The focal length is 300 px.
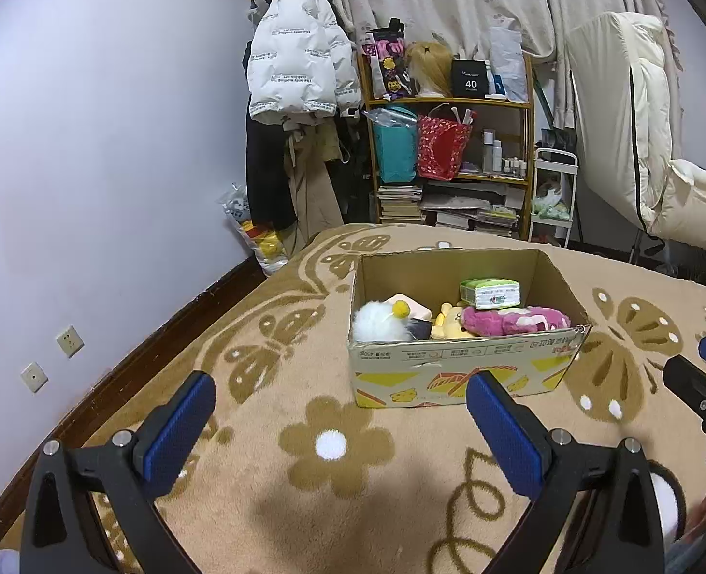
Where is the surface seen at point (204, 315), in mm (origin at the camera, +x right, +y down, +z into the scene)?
(-659, 125, 1210)

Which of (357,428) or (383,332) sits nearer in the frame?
(383,332)

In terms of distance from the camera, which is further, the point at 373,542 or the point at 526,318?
the point at 526,318

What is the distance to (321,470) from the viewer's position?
0.804 ft

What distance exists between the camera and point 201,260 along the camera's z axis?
1.173 m

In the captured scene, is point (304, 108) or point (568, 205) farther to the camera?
point (568, 205)

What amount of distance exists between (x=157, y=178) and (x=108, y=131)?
28.5 cm

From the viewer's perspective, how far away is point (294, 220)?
49.23 inches

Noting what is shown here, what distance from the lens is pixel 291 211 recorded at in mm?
1221

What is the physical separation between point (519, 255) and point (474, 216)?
0.956 m

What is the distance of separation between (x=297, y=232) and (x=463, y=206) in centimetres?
73.4

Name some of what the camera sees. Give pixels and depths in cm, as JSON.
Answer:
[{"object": "cardboard box", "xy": [462, 359], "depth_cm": 24.6}, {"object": "soft toys", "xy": [515, 321], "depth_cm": 25.6}]

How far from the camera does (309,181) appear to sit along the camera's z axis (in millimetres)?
1200

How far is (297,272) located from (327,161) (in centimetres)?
81.1

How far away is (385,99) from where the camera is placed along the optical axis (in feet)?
3.365

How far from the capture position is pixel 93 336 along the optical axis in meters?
0.749

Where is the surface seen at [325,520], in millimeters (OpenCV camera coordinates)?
(-21, 203, 200)

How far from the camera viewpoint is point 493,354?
0.791 feet
